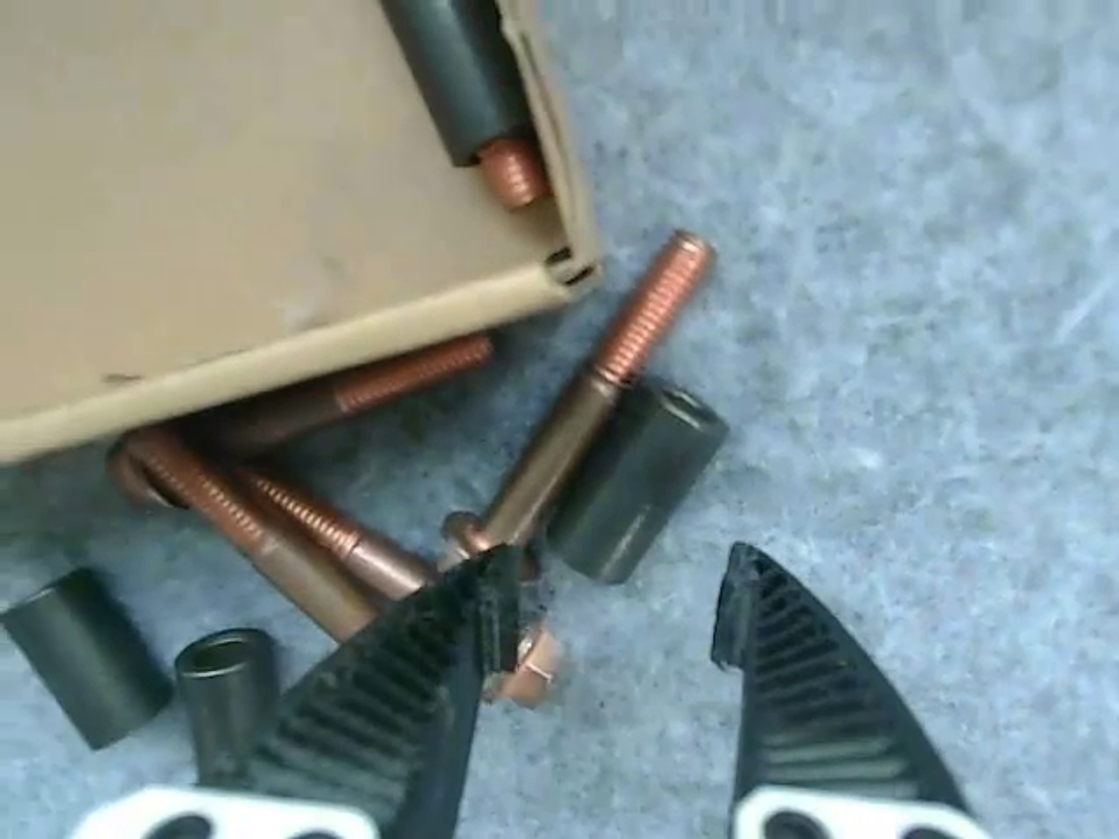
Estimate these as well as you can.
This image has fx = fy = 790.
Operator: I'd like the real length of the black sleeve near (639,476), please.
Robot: ~3.7 cm
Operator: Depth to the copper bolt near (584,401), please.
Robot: ~13.8 cm
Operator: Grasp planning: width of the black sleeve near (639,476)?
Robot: ~1.8 cm
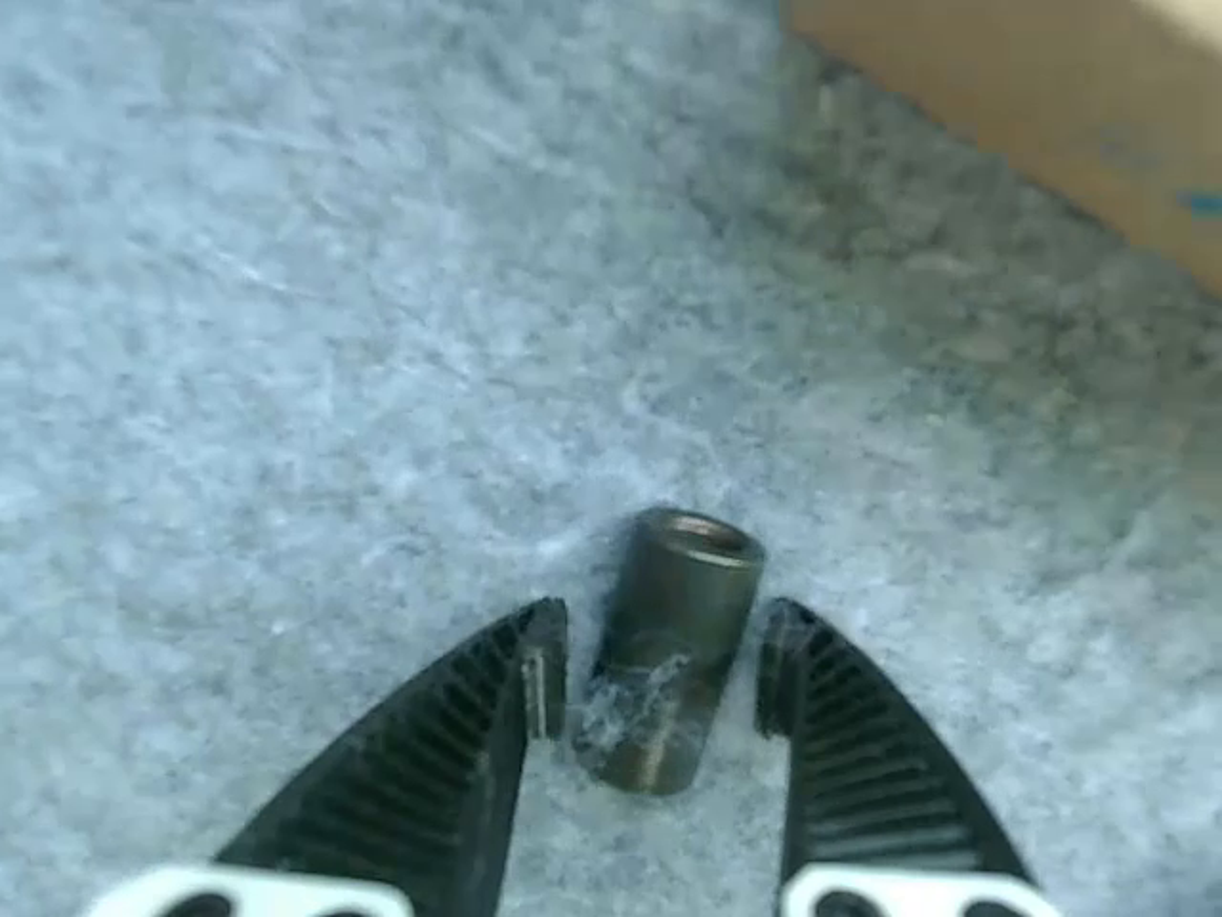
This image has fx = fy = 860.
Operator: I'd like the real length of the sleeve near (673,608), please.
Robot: ~3.7 cm
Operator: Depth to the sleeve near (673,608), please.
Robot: ~10.8 cm
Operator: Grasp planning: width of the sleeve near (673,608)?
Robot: ~1.7 cm
